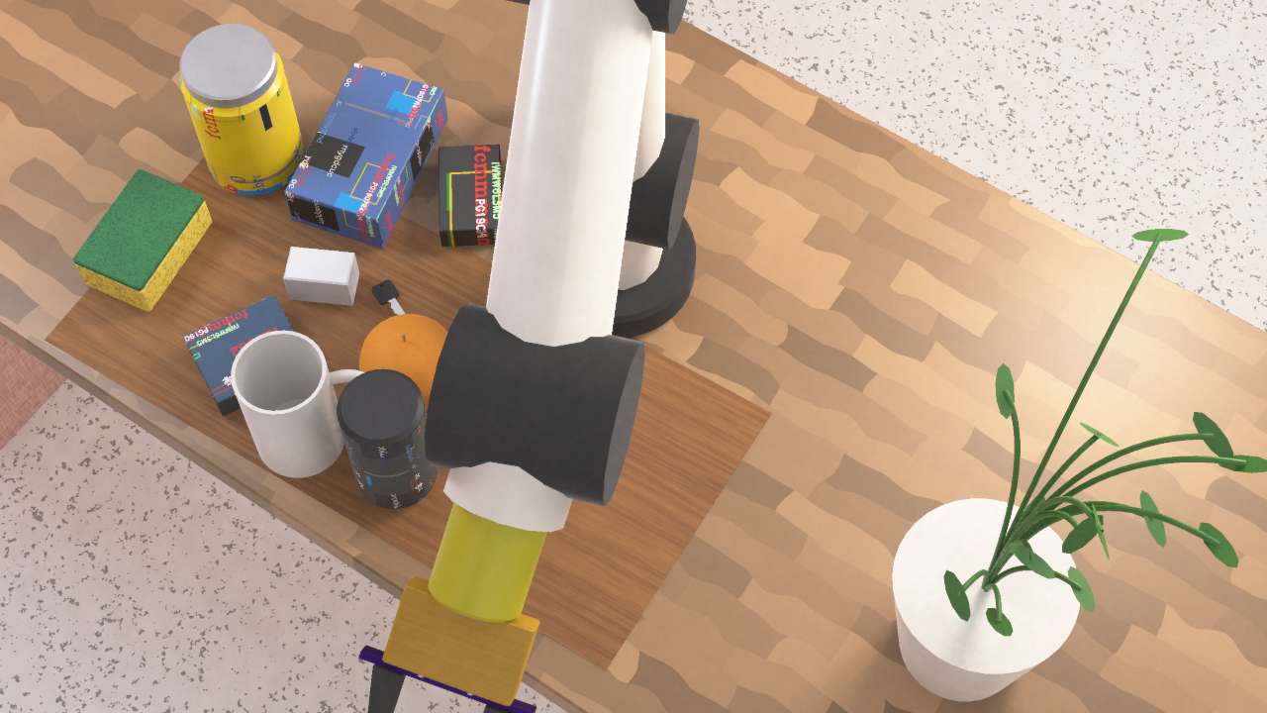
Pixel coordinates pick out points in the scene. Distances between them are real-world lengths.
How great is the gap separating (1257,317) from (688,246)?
1.086 m

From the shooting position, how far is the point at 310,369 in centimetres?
150.4

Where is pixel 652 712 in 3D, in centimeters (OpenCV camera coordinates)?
(1.5, 27.1, 143.2)

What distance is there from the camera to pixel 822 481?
1.525 m

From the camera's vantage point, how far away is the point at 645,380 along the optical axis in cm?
156.8

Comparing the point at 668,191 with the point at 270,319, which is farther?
the point at 270,319

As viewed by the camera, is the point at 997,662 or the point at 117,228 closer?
the point at 997,662

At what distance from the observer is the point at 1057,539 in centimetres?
137.0

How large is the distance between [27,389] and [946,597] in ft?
4.375

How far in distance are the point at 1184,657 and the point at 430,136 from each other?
0.768 m

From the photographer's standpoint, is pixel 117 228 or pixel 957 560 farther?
pixel 117 228

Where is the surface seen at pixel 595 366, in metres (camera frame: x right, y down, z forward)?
(-0.023, 0.006, 1.141)

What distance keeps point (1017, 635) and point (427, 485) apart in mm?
478

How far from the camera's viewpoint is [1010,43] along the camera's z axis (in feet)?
8.493

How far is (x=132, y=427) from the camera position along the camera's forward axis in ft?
7.552

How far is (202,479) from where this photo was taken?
7.441ft

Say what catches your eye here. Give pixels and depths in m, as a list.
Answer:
- box [367, 155]: 1.620 m
- can [386, 438]: 1.406 m

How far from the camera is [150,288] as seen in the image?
158.1 centimetres
